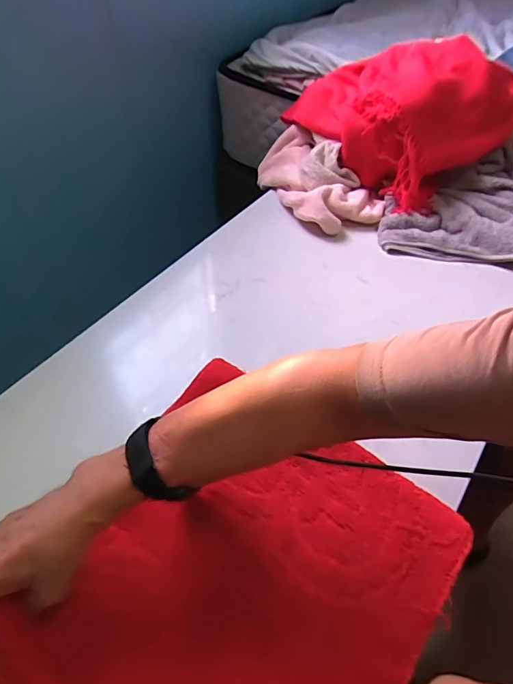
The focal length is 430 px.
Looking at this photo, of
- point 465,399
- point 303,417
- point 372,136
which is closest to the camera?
point 465,399

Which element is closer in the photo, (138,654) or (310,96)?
(138,654)

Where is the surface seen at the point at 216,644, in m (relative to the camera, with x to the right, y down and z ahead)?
(-0.032, 0.245, 0.346)

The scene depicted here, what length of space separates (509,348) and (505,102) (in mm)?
628

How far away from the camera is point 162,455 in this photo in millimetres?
335

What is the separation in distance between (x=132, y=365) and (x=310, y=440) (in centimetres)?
144.3

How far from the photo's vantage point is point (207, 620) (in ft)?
1.167

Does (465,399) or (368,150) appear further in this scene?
(368,150)

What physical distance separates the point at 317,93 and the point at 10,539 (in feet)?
2.447

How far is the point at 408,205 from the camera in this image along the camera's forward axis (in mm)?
689

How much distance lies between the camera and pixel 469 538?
39.6cm

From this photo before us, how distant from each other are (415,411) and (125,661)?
296mm

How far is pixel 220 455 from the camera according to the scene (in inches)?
12.69

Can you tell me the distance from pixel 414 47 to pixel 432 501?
657 millimetres

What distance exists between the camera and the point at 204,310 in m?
1.679

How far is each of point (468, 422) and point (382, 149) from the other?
0.549 metres

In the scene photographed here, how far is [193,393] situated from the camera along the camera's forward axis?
1.658 ft

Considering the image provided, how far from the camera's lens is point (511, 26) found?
1076 mm

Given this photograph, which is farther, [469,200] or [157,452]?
[469,200]

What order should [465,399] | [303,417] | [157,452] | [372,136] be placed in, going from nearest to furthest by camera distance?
[465,399], [303,417], [157,452], [372,136]

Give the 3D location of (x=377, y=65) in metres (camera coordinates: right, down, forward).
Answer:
(0.188, -0.429, 0.675)

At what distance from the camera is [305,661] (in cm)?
34.5

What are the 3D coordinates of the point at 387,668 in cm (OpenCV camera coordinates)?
(10.6, 26.4, 34.3)
